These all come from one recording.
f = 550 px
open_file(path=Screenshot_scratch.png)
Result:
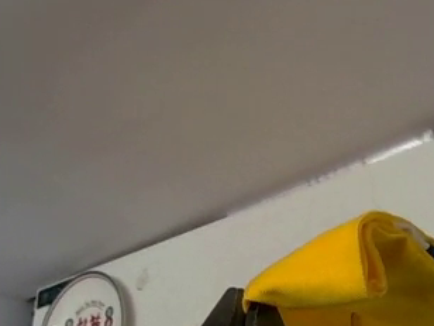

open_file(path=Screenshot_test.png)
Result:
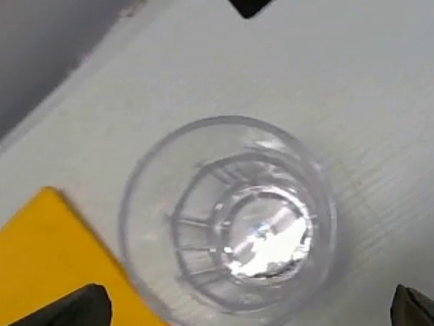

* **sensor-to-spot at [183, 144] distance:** 0.309 m
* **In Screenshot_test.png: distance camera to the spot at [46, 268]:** 0.315 m
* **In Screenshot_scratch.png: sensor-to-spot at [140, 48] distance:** 0.531 m
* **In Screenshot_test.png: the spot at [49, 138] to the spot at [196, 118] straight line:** 0.087 m
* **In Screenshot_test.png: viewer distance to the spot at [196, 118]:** 0.310 m
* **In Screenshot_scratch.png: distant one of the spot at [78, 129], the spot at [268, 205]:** The spot at [268, 205]
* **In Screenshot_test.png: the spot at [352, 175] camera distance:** 0.283 m
